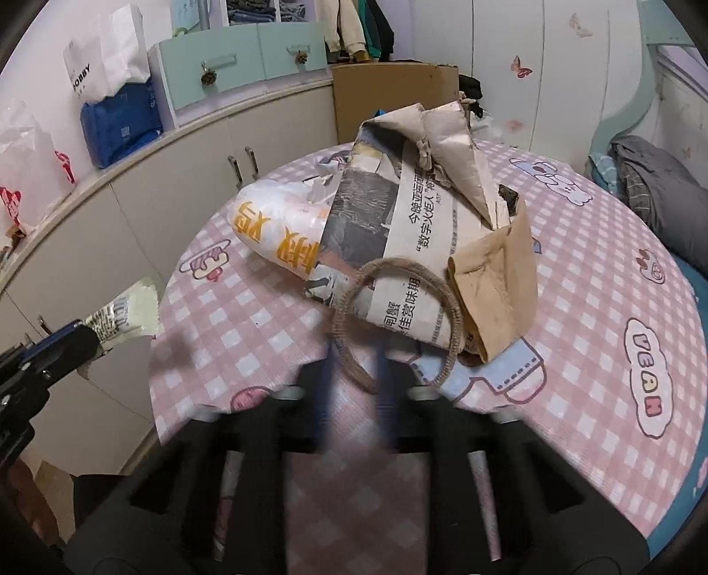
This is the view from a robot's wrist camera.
In this image, the depth of the spot at (529, 74) is roughly 95 cm.
The picture puts the spot at (263, 45) at a depth of 67 cm.
Seen from the camera, of the spot at (292, 170) and the spot at (396, 81) the further one is the spot at (396, 81).
From the lens, the spot at (307, 191) is about 22 cm away.
The real-world distance between the spot at (292, 170) and the spot at (529, 74) is approximately 151 cm.
The spot at (248, 400) has a depth from the camera of 13 cm.
The depth of the spot at (478, 357) is 13 cm.
